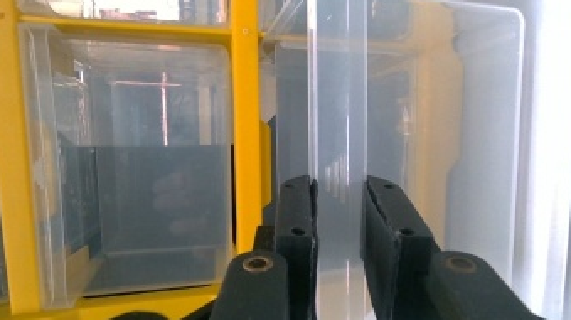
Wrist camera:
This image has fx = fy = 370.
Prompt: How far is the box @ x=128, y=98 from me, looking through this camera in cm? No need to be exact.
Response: about 16 centimetres

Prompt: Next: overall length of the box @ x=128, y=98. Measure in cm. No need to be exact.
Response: about 11 centimetres

